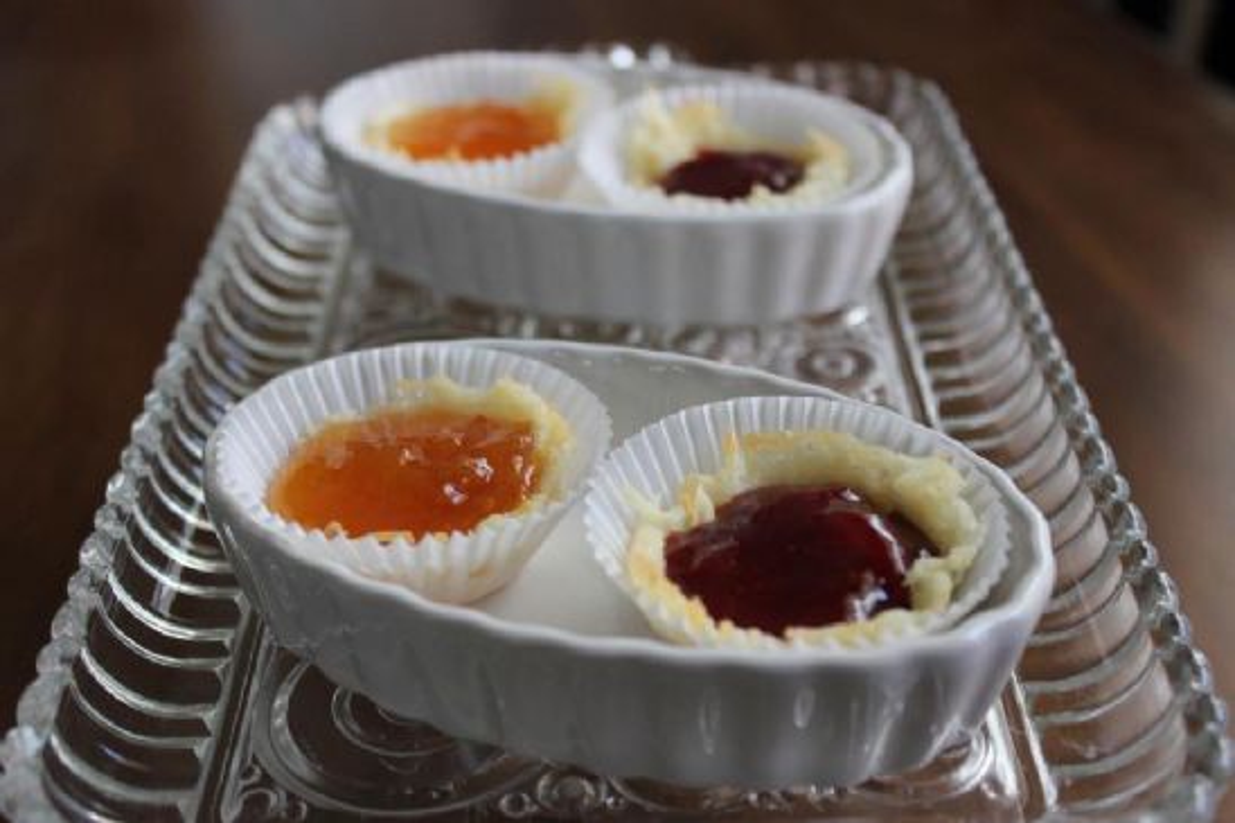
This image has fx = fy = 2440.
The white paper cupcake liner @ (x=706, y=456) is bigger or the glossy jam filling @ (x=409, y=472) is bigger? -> the white paper cupcake liner
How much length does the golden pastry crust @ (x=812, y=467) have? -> approx. 5.2 centimetres
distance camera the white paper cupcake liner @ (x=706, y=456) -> approx. 38.0 centimetres
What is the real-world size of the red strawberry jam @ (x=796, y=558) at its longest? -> approx. 4.0 centimetres
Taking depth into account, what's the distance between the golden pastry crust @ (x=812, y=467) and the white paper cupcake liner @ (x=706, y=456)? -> approx. 1.7 centimetres
